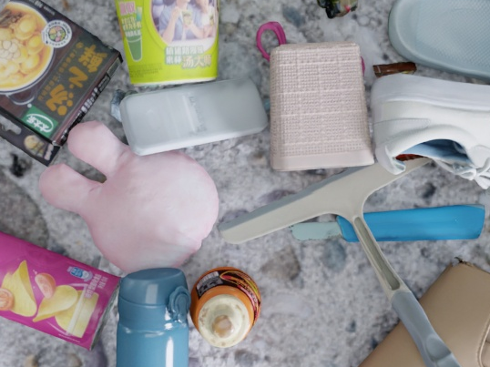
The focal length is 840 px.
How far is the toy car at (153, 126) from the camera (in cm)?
78.7
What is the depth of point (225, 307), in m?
0.687
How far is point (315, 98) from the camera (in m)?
0.724
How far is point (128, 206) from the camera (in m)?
0.744
